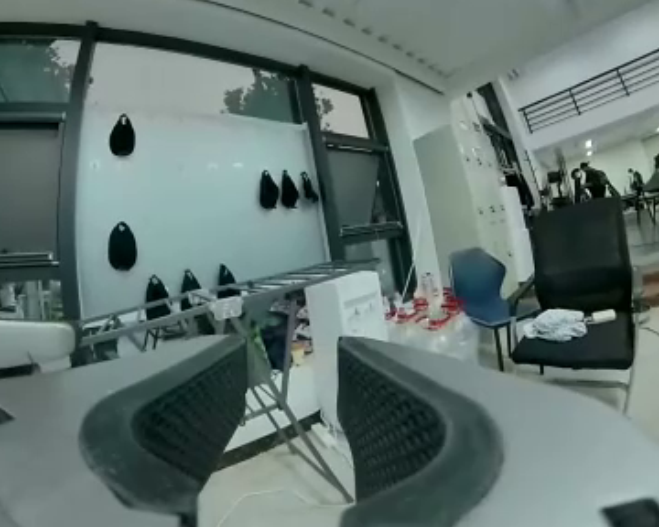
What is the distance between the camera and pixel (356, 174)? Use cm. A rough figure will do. roughly 242 cm
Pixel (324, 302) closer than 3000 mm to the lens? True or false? true
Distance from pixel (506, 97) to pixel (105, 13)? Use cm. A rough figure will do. roughly 854 cm
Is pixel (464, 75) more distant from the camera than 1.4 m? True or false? true
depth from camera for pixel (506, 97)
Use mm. roughly 6079 mm
